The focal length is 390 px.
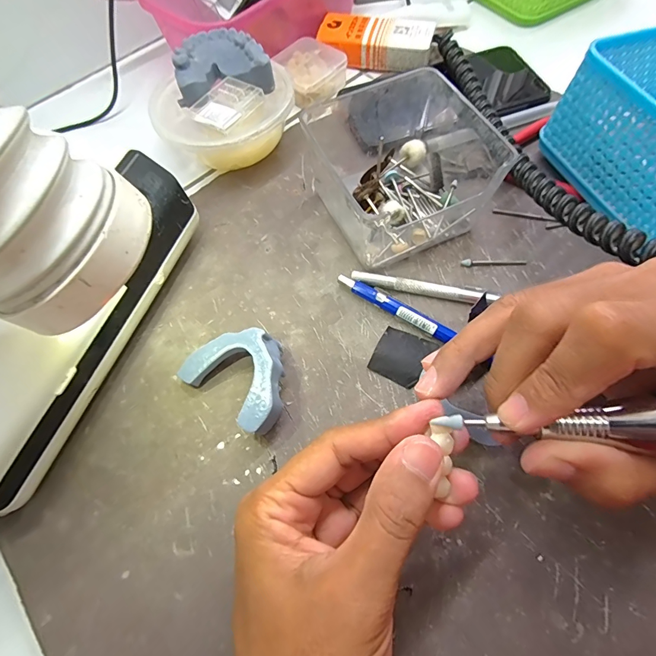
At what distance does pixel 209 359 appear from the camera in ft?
0.710

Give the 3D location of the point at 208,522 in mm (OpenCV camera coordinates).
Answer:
(-61, 99, 196)

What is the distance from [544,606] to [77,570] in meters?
0.223

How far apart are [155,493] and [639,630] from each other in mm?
236

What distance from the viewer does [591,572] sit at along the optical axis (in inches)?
7.10

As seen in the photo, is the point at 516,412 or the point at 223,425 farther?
the point at 223,425

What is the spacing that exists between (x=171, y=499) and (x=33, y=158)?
6.58 inches

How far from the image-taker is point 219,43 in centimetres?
28.2

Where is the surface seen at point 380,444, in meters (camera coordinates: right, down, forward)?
(0.020, 0.045, 0.147)

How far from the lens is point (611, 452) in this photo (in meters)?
0.126

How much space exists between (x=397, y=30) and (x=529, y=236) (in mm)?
219

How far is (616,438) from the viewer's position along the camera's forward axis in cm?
12.9

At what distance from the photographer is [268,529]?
143mm

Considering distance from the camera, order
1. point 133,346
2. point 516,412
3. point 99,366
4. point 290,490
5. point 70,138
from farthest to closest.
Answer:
point 70,138
point 133,346
point 99,366
point 290,490
point 516,412

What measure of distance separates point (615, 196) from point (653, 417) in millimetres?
176

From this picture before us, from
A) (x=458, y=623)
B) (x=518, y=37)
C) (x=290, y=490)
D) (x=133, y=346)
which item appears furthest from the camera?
(x=518, y=37)

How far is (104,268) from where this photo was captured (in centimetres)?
12.1

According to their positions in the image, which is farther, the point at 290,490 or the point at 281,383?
the point at 281,383

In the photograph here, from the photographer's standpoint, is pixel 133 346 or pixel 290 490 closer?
pixel 290 490

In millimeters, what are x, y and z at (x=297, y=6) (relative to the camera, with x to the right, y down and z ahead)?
(-26, -277, 331)

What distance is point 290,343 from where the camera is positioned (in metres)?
0.237

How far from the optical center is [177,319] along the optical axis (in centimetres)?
24.8

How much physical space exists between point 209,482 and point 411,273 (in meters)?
0.174
